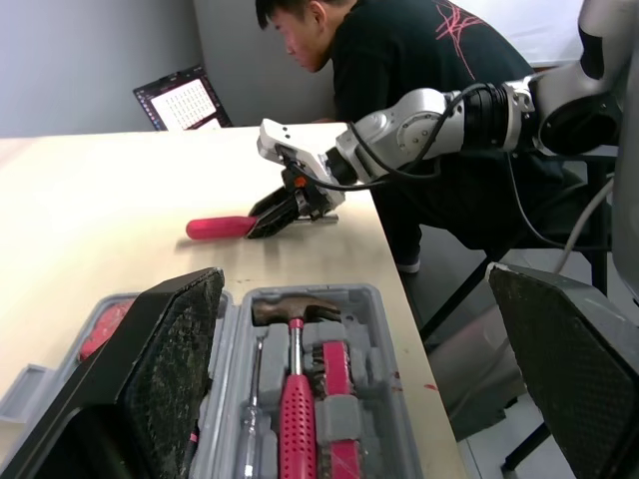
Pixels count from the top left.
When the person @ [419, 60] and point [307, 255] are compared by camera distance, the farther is the person @ [419, 60].
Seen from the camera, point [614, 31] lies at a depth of 27.0 cm.
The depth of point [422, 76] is 76.6 cm.
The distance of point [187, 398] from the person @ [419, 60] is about 81.1 cm.
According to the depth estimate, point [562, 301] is 7.3 cm from the camera.
